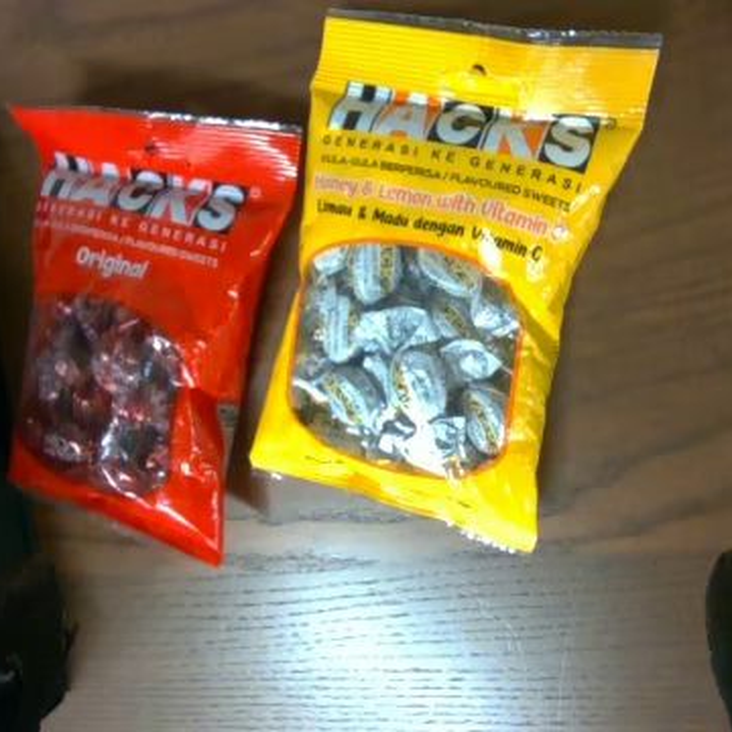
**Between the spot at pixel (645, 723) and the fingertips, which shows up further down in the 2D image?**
the spot at pixel (645, 723)

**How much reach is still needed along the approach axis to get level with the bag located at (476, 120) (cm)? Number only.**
15.7

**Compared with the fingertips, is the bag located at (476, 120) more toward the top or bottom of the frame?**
top

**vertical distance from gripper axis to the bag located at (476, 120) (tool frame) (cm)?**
up 5.4

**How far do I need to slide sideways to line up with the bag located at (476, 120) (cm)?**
right 3.2

